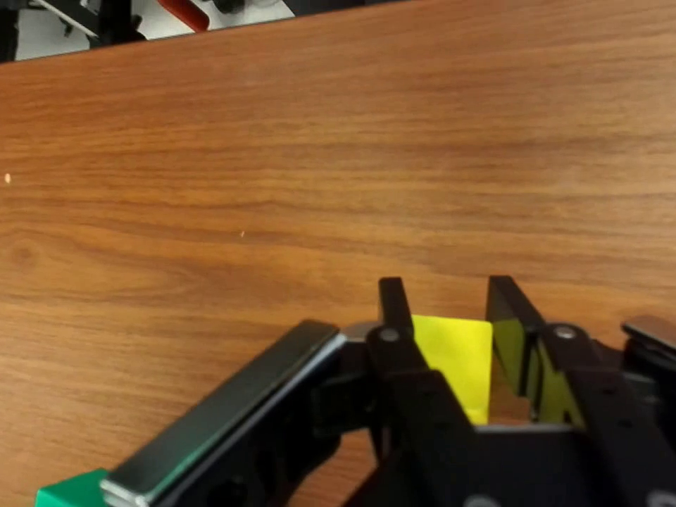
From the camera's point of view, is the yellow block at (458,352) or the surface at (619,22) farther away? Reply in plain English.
The surface at (619,22) sits farther back.
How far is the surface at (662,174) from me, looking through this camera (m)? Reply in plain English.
Close to 0.181 m.
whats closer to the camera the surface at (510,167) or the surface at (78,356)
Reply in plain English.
The surface at (510,167).
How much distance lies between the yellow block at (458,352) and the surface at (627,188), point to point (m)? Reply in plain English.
Best guess: 0.091 m.
